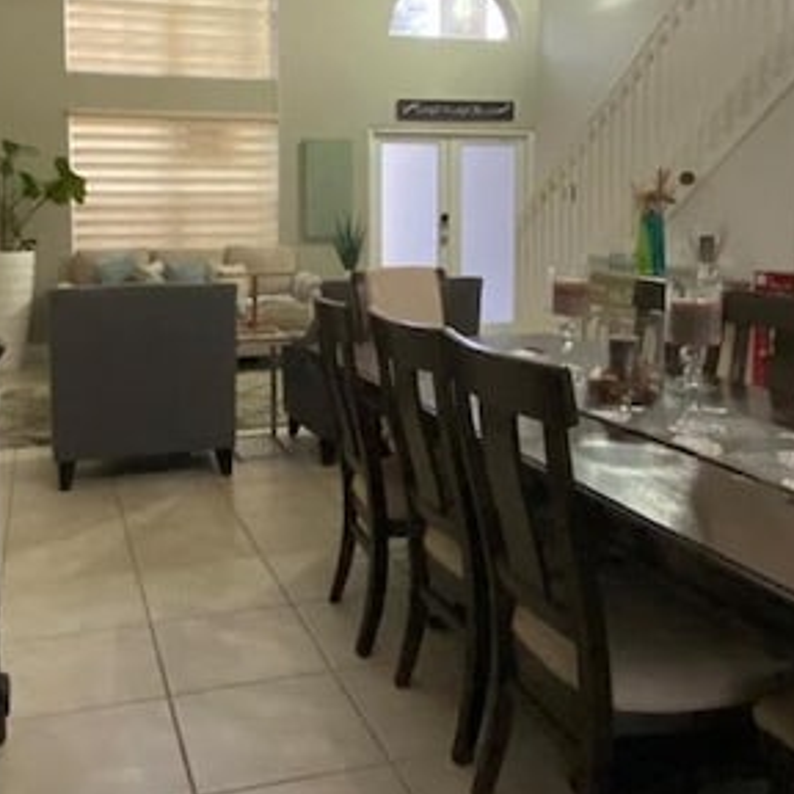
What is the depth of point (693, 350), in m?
2.543
